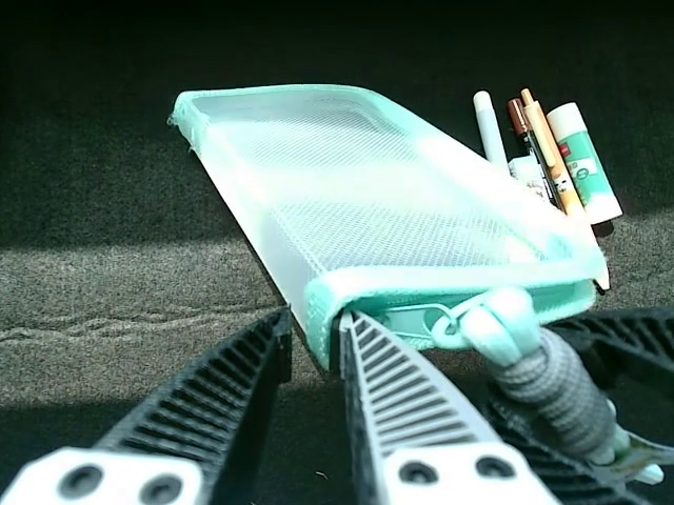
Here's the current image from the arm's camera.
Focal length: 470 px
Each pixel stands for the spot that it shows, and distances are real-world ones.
Question: Point [304, 427] is how far from point [568, 490]?
Answer: about 7.6 inches

Question: Work out whether point [652, 47] or point [467, 471] is the more distant one.
Answer: point [652, 47]

Question: Which would the camera see as farther away: point [414, 481] or point [568, 490]?
Answer: point [568, 490]

Question: At what distance from the camera does point [385, 396] appear?
Answer: about 4.0 inches

Question: Please compute the straight-line distance between point [652, 47] and point [385, 396].
Answer: about 15.7 inches

Question: how far away is point [655, 260] from point [414, 481]
Answer: about 12.3 inches

